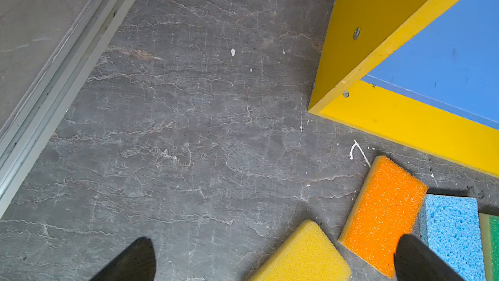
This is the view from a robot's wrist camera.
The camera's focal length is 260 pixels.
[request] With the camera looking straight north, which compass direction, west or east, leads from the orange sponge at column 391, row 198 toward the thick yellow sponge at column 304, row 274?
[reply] West
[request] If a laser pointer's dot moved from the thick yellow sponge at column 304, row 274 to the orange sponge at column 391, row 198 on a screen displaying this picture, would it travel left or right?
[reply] Right
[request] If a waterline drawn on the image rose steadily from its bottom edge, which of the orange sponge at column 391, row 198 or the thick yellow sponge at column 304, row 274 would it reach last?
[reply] The orange sponge
